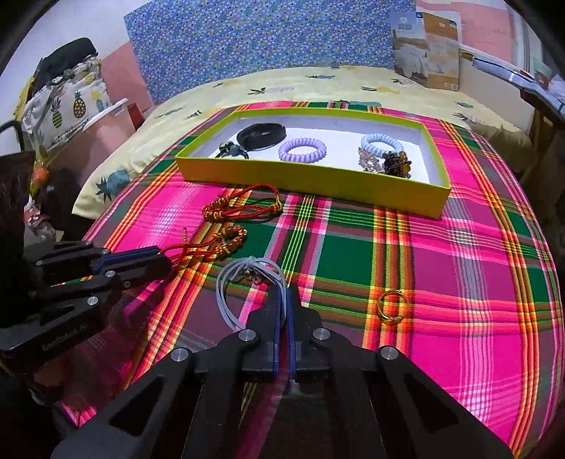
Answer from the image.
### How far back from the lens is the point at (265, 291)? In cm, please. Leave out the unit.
13.7

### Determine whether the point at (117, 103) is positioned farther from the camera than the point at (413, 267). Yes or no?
Yes.

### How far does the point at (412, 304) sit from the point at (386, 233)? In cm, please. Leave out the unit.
5.8

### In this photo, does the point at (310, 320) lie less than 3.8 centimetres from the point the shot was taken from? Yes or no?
No.

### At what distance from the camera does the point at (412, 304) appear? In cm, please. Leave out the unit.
11.4

